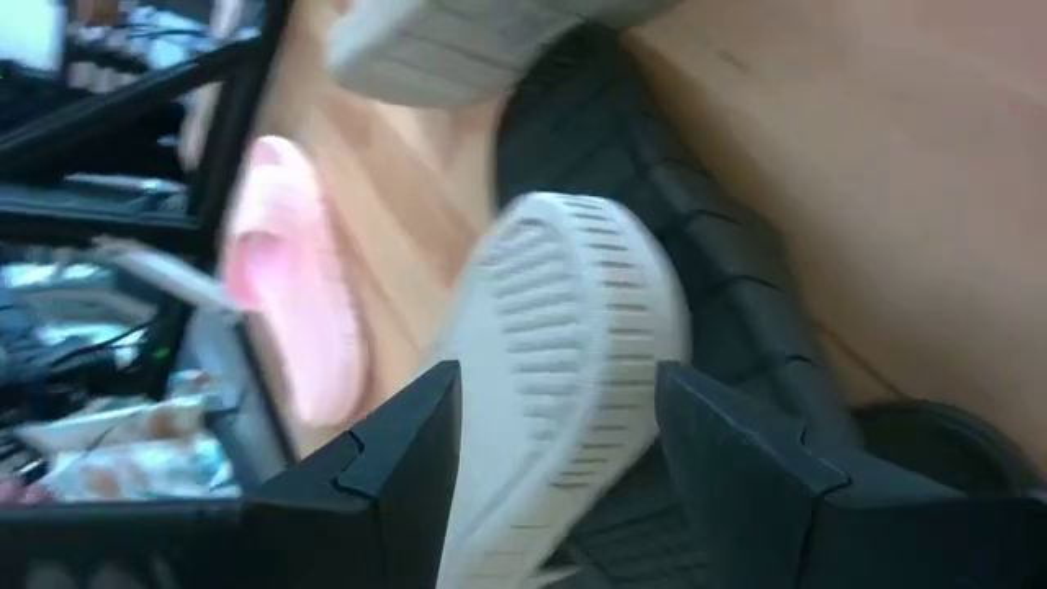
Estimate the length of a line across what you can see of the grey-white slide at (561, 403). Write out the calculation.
True size ≈ 9.9 cm
Endpoints: (561, 195), (561, 539)
Apparent size = 539 - 195 = 344 px
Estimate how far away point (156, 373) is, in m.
0.689
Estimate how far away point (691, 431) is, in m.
0.090
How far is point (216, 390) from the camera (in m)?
2.775
